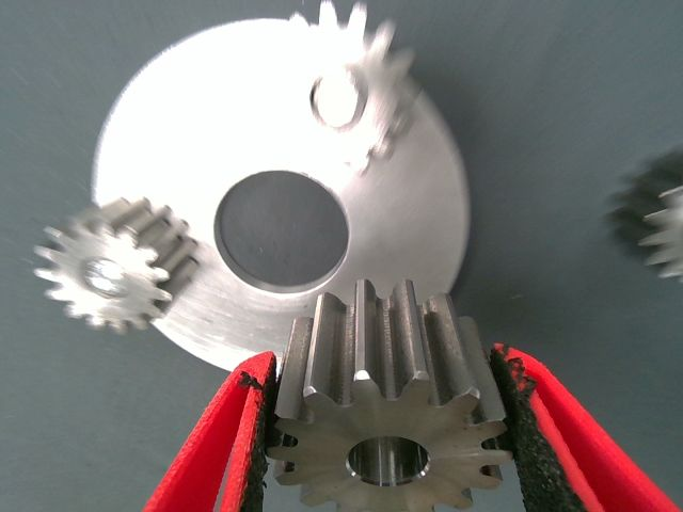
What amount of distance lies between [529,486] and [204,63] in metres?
0.135

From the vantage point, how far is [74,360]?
0.181 meters

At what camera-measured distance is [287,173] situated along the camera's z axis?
0.143 metres

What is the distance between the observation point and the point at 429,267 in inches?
6.06

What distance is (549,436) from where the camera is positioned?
0.068 meters

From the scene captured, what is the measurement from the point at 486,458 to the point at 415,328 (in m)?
0.029

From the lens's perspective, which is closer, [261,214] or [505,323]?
[261,214]

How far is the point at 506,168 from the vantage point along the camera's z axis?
0.143 meters

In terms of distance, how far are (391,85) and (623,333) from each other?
14.7 cm

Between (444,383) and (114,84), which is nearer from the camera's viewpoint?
(444,383)

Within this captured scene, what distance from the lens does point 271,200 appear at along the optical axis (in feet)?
0.483

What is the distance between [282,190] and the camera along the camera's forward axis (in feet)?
0.478

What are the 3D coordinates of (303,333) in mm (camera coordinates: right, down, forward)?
(-10, 18, 89)

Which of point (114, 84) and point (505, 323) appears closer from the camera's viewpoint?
point (114, 84)

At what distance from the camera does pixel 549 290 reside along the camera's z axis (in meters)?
0.165

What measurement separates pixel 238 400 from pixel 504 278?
120 millimetres

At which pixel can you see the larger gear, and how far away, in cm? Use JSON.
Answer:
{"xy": [384, 428], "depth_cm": 7.5}

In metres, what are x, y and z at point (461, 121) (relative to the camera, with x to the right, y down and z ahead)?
(0.038, -0.043, 0.136)
